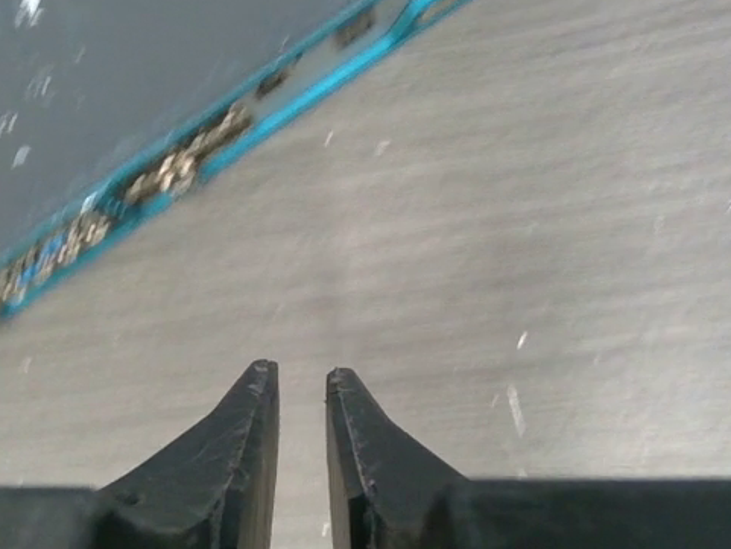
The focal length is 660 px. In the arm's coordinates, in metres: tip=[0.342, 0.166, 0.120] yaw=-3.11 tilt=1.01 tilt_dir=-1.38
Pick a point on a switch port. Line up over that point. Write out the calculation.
Switch port: at (201, 142)
Spot straight below the gripper: (374, 379)
Offset right in the image ≈ -0.058 m
Offset up in the image ≈ 0.089 m
Image right, in the arm's axes = (cos(yaw), sin(yaw)) = (cos(-3.11), sin(-3.11)) = (-1.000, -0.032)
Image up, in the arm's axes = (-sin(yaw), cos(yaw)) = (0.032, -1.000)
Move = offset right × image right + offset up × image up = -0.058 × (-1.000, -0.032) + 0.089 × (0.032, -1.000) = (0.061, -0.087) m
New position = tip + move = (0.342, 0.166) + (0.061, -0.087) = (0.403, 0.079) m
Length of the move = √(0.061² + (-0.087)²) = 0.106 m
Lined up before the move (within 0.02 m)? 0.106 ≥ 0.02, so no
